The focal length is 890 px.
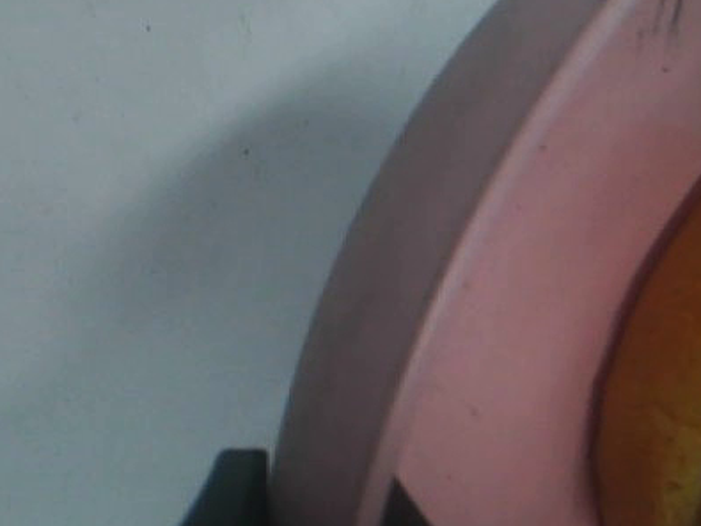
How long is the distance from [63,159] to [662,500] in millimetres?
184

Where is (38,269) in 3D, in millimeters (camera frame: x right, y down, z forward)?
(-91, 2, 253)

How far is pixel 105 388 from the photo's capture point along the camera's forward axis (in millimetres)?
273

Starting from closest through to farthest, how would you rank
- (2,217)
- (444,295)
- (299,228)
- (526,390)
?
(444,295)
(526,390)
(2,217)
(299,228)

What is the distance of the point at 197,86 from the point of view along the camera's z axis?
28.0 centimetres

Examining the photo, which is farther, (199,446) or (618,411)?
(199,446)

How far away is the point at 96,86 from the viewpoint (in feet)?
0.845

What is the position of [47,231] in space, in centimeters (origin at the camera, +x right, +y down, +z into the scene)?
(-8.8, -0.9, 25.3)

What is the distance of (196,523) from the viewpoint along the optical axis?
93 millimetres

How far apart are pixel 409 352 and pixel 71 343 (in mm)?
200

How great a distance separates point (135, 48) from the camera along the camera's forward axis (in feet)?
0.868

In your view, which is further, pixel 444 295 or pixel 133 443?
pixel 133 443

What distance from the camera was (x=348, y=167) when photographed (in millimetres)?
328

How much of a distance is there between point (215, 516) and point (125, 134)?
7.54 inches

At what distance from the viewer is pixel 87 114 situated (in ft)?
0.843

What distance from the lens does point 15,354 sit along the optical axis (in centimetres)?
25.1

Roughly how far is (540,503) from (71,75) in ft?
0.584

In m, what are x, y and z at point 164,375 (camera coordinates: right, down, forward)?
(-0.061, 0.037, 0.287)

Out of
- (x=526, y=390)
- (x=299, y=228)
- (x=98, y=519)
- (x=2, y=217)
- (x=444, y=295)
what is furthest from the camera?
(x=299, y=228)

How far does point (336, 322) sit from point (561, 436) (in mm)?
72

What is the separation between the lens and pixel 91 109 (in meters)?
0.257

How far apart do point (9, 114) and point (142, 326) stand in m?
0.077
